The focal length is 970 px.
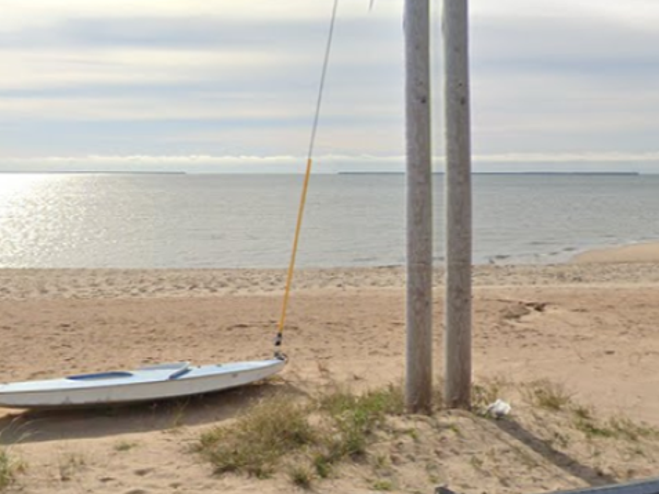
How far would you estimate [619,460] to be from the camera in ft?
23.7

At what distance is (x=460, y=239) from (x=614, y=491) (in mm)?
3947

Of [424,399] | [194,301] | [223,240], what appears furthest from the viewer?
[223,240]

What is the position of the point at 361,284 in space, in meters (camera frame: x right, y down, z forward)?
(0.80, 0.97, 25.36)

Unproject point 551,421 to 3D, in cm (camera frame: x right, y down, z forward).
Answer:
(181, 142, 810)

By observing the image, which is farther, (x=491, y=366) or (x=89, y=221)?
(x=89, y=221)

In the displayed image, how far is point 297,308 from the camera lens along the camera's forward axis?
1925 centimetres

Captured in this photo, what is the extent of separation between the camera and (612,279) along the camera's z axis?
25.8m

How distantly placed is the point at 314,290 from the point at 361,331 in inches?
312

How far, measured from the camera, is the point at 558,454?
720 centimetres

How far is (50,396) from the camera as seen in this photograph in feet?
30.4

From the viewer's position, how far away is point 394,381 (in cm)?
1091

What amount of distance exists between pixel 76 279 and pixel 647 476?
22.2 meters

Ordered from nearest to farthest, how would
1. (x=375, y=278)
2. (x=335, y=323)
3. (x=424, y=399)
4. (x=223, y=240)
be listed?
(x=424, y=399) → (x=335, y=323) → (x=375, y=278) → (x=223, y=240)

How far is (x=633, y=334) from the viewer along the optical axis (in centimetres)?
1461

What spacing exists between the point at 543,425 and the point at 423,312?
4.29 feet

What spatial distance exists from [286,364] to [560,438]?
17.5 ft

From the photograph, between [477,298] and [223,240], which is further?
[223,240]

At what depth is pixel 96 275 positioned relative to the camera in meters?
28.4

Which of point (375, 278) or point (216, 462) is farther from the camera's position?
point (375, 278)

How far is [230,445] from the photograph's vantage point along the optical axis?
7134 millimetres

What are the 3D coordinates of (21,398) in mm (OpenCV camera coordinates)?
(-2958, 1446, 9225)

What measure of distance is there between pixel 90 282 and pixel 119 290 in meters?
2.40
